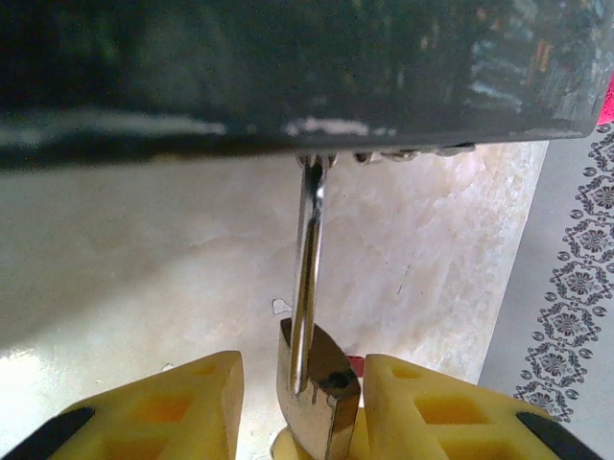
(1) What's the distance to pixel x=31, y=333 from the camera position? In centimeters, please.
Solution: 9.4 cm
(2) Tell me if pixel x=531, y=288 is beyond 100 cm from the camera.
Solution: No
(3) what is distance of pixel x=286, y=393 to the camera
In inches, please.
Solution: 4.0 in
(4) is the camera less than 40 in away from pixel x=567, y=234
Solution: Yes
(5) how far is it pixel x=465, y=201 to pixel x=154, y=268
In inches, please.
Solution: 10.2 in
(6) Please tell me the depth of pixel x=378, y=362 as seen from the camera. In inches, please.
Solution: 3.3 in
